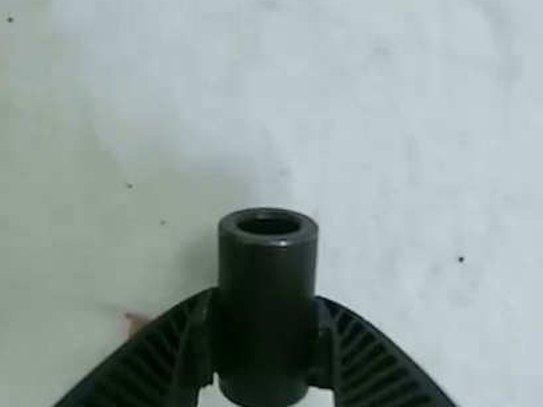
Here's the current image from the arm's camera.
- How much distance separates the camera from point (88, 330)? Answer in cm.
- Approx. 14 centimeters.
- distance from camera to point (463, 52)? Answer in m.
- Approx. 0.13 meters.
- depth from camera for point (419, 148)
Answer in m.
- Approx. 0.13 meters.
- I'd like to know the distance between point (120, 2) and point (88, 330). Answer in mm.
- Approx. 71 millimeters.
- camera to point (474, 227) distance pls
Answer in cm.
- Approx. 13 centimeters.
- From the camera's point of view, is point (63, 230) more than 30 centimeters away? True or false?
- False.
